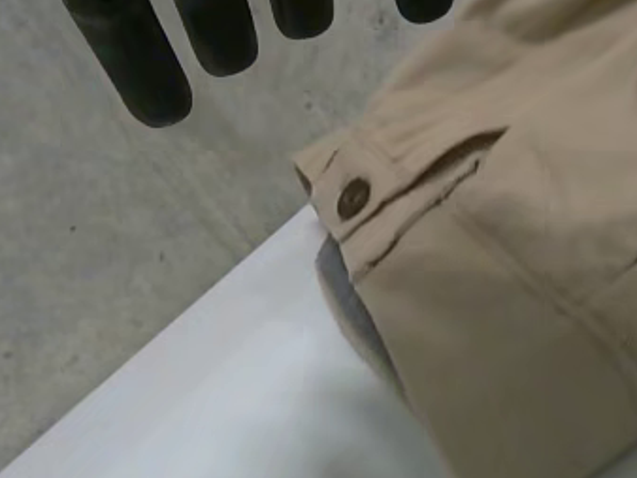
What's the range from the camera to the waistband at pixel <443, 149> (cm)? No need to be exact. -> Around 28 cm.
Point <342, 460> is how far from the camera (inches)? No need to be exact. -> 8 in from the camera.
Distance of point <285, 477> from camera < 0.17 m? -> No
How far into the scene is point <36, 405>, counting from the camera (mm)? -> Point <36, 405> sits about 482 mm away.
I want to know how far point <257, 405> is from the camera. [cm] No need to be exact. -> Roughly 29 cm.
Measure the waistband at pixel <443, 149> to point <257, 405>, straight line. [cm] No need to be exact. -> Around 12 cm.
